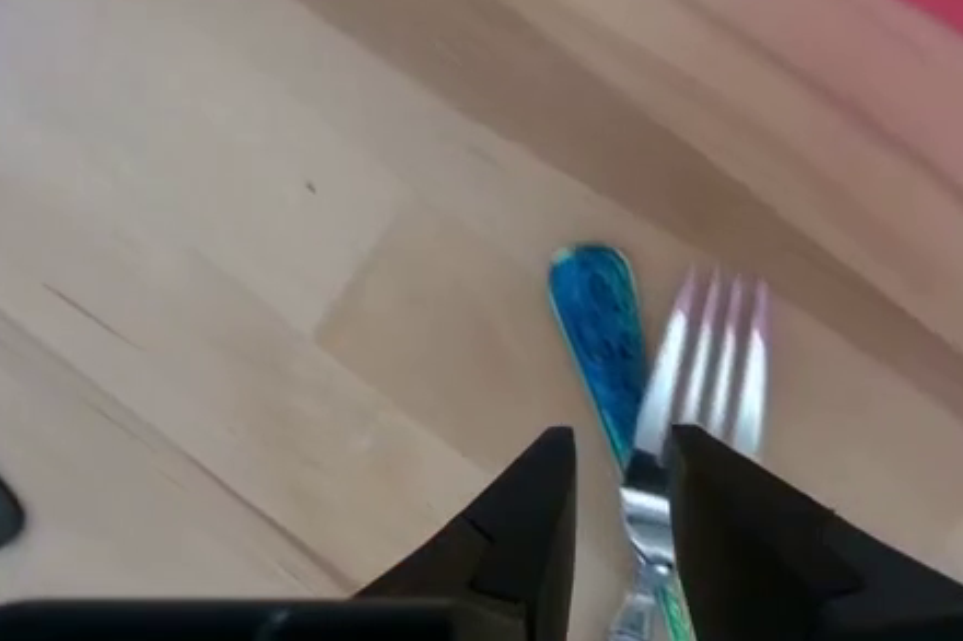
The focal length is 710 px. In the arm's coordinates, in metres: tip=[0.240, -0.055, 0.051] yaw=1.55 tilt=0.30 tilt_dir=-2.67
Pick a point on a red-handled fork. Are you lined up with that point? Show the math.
Red-handled fork: at (710, 373)
Going straight down, the gripper lands at: (642, 390)
Error right in the image ≈ 0.015 m
Error up in the image ≈ 0.004 m
Image right, in the arm's axes = (cos(yaw), sin(yaw)) = (cos(1.55), sin(1.55)) = (0.021, 1.000)
Image up, in the arm's axes = (-sin(yaw), cos(yaw)) = (-1.000, 0.021)
Move = error right · image right + error up · image up = 0.015 · (0.021, 1.000) + 0.004 · (-1.000, 0.021) = (-0.004, 0.015) m
Target = tip + move = (0.240, -0.055) + (-0.004, 0.015) = (0.236, -0.040) m
Distance to move = √((-0.004)² + 0.015²) = 0.016 m
Lined up (within 0.02 m)? 0.016 < 0.02, so yes
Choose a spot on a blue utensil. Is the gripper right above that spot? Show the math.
Blue utensil: at (600, 322)
Going straight down, the gripper lands at: (642, 390)
Error right in the image ≈ -0.010 m
Error up in the image ≈ 0.015 m
Image right, in the arm's axes = (cos(yaw), sin(yaw)) = (cos(1.55), sin(1.55)) = (0.021, 1.000)
Image up, in the arm's axes = (-sin(yaw), cos(yaw)) = (-1.000, 0.021)
Move = error right · image right + error up · image up = -0.010 · (0.021, 1.000) + 0.015 · (-1.000, 0.021) = (-0.015, -0.010) m
Target = tip + move = (0.240, -0.055) + (-0.015, -0.010) = (0.225, -0.065) m
Distance to move = √((-0.015)² + (-0.010)²) = 0.018 m
Lined up (within 0.02 m)? 0.018 < 0.02, so yes
